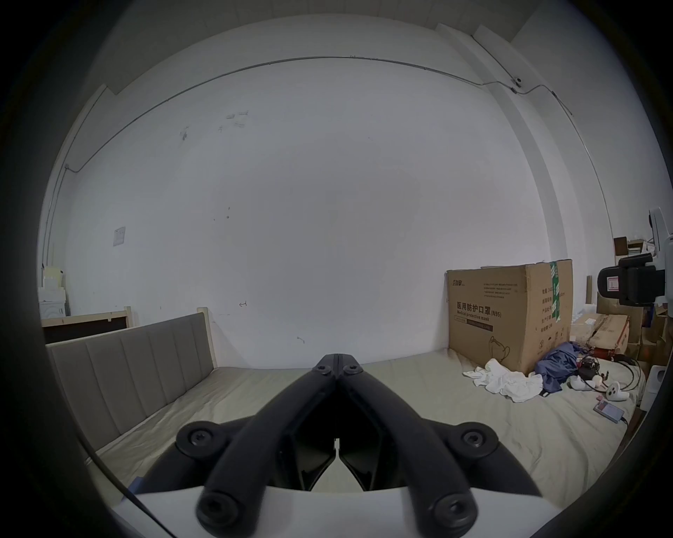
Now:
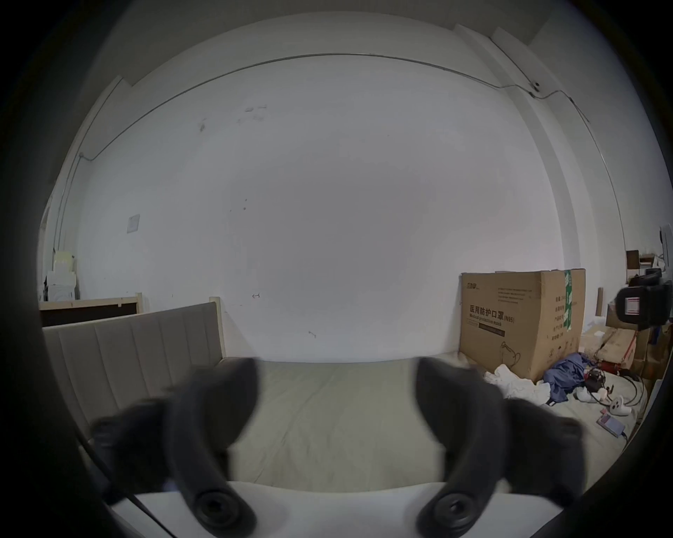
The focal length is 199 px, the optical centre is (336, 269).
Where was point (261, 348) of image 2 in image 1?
[250, 356]
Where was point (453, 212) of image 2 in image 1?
[436, 210]
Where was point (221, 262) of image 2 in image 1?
[206, 272]
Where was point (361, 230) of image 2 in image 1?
[343, 233]
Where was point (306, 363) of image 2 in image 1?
[297, 369]
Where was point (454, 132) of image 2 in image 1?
[434, 131]
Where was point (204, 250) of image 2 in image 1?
[190, 261]
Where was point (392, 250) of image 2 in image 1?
[375, 251]
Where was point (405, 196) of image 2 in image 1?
[386, 197]
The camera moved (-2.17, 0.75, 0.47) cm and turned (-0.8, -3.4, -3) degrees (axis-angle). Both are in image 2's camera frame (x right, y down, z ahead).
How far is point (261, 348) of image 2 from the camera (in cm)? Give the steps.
Same point in image 1: (250, 356)
Lens distortion: too large to triangulate
Estimated depth ≈ 110.8 cm
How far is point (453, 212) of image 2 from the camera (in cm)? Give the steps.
Same point in image 1: (436, 210)
Lens distortion: too large to triangulate
Estimated depth ≈ 111.3 cm
